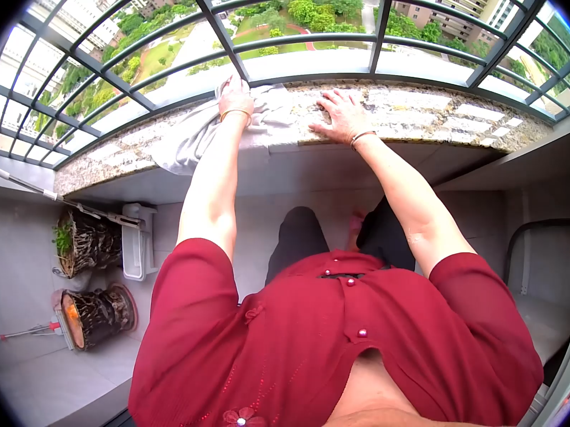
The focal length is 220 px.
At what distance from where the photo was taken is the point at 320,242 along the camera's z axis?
668mm

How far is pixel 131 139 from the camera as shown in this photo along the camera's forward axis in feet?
1.780

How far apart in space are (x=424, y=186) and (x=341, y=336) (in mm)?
260

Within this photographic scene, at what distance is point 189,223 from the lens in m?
0.267

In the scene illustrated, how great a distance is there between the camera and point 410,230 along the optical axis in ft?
0.975

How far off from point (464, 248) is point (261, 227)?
0.943 m

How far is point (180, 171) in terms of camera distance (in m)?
0.530

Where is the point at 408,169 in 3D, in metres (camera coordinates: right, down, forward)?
(0.205, -0.075, 0.321)

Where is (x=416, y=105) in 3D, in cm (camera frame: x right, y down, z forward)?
(31.5, -26.3, 41.4)

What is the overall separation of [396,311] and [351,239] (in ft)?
2.573

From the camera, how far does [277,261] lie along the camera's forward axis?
0.636 m

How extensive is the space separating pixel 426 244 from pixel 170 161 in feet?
1.909

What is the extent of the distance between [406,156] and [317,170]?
405 millimetres

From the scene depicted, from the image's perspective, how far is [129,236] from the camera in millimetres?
1072

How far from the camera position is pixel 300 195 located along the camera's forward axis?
1039 mm

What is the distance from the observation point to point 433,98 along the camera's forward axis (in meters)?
0.407

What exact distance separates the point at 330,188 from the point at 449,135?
653 millimetres

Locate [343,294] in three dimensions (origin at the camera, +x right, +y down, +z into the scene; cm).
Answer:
(6.3, 8.8, 22.4)
